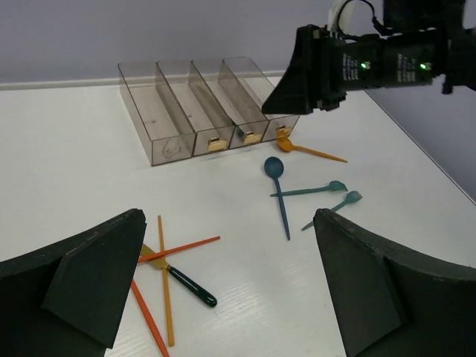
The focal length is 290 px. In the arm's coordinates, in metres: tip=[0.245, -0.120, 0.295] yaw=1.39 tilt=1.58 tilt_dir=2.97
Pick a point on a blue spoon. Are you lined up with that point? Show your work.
Blue spoon: pixel (273, 165)
Spot straight below the gripper: (182, 336)
Error right in the image ~ 0.138 m
Error up in the image ~ 0.309 m
Image right, in the arm's axes = (cos(yaw), sin(yaw)) = (cos(1.39), sin(1.39)) = (0.180, 0.984)
Image up, in the arm's axes = (-sin(yaw), cos(yaw)) = (-0.984, 0.180)
Move = error right * image right + error up * image up = 0.138 * (0.180, 0.984) + 0.309 * (-0.984, 0.180) = (-0.279, 0.191) m
New position = tip + move = (0.245, -0.120) + (-0.279, 0.191) = (-0.034, 0.071) m
Length of the move = sqrt((-0.279)**2 + 0.191**2) = 0.338 m
Lined up (within 0.02 m)? 0.338 >= 0.02, so no
